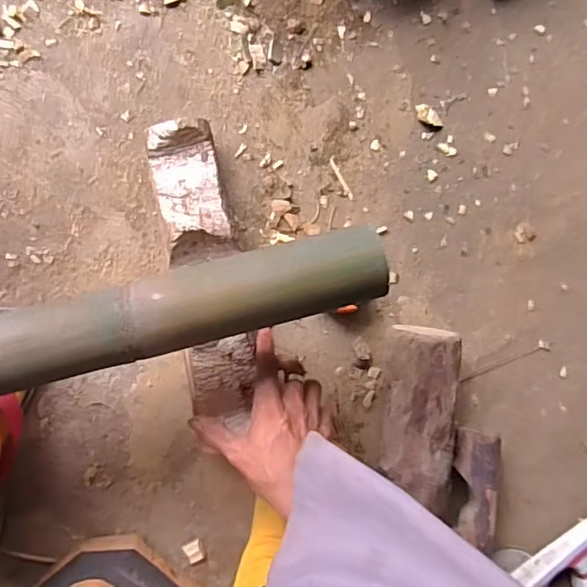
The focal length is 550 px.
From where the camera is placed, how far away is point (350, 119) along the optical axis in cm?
58.4

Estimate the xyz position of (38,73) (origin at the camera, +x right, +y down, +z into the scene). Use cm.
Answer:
(-25.6, -22.0, 51.3)

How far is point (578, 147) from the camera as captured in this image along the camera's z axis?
0.63 metres

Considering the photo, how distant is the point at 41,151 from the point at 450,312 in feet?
1.49

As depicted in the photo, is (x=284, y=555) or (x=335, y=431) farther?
(x=335, y=431)

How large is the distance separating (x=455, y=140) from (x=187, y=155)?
296 mm

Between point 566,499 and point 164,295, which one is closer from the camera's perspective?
point 164,295

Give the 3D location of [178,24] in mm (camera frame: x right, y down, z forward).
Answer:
(-120, -279, 540)

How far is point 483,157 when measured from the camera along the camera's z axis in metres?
0.62

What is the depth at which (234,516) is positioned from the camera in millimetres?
565

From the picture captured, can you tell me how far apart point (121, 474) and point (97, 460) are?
2.8cm

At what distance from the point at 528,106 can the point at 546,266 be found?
0.18 m

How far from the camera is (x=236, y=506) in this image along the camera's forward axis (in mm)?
565

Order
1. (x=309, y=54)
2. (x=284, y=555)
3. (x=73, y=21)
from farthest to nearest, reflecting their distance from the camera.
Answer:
1. (x=309, y=54)
2. (x=73, y=21)
3. (x=284, y=555)

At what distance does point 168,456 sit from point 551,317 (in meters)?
0.44

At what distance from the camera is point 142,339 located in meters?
0.40

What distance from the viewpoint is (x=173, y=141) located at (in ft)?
1.62

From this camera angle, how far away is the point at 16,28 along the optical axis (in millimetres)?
503

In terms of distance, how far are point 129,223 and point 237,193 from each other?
0.378 feet

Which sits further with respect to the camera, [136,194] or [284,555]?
[136,194]

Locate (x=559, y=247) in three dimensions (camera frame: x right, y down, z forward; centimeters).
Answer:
(29.1, -5.4, 63.5)

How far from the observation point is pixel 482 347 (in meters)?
0.62

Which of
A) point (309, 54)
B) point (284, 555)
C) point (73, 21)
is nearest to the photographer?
point (284, 555)
